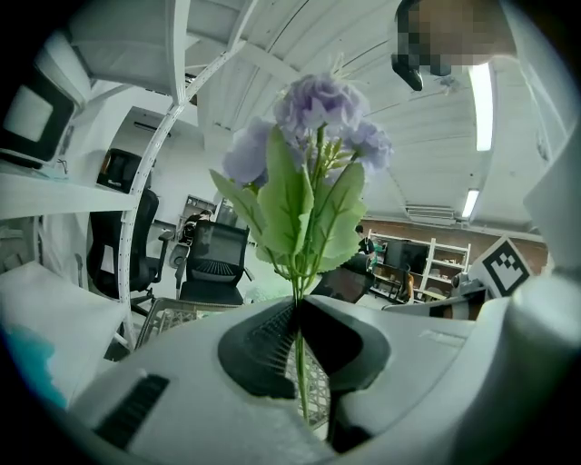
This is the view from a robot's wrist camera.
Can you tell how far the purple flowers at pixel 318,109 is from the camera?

3.1 inches

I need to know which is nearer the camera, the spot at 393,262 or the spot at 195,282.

The spot at 195,282

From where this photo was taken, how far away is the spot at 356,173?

3.6 inches

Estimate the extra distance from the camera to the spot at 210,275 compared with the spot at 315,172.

37.9 inches

